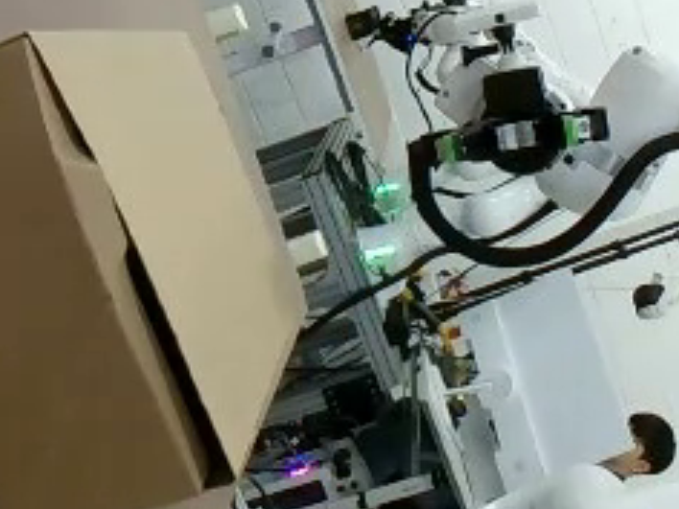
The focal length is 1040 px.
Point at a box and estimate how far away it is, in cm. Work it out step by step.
Position in the image: (76, 228)
Edges: (7, 41), (177, 496)
Span in pixels = √((177 - 7)² + (496 - 41)²) = 486 px
Physical span ≈ 17.5 cm
Depth = focal length · physical span / span in pixels = 1040 · 17.5 / 486 = 37.4 cm
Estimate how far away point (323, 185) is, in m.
2.552
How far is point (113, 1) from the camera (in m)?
0.747
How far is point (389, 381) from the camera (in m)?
2.619
